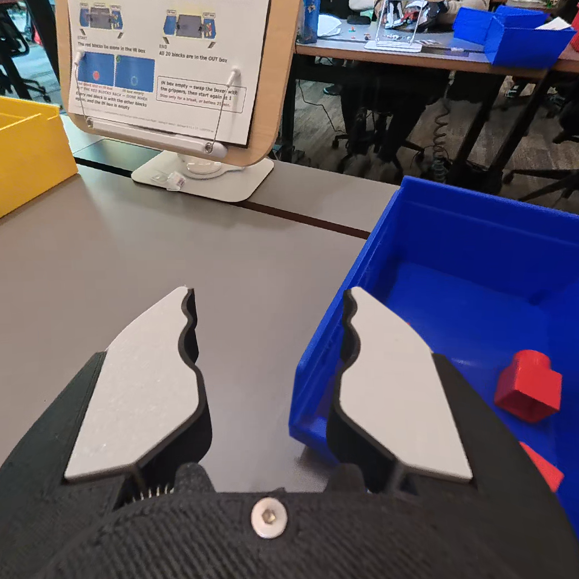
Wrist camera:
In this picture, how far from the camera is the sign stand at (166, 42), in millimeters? 383 millimeters
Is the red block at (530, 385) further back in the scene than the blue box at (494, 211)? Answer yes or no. no
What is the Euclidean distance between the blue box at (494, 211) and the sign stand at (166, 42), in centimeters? 43.1 centimeters
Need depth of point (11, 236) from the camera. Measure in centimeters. 40.3 centimeters
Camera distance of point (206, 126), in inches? 15.5 inches
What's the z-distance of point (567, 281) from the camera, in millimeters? 347 millimeters
